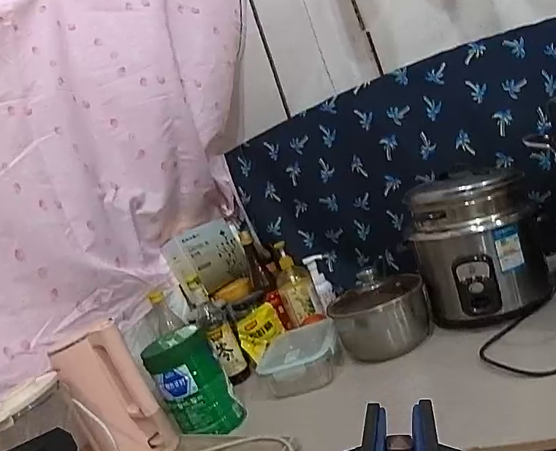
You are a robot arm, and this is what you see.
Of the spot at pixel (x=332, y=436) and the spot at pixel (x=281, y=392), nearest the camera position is the spot at pixel (x=332, y=436).
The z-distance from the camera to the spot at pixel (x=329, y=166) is 1113 mm.
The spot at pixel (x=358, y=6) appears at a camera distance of 1080 mm.
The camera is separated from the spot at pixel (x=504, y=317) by 692 mm.
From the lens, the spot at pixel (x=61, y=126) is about 871 mm away.
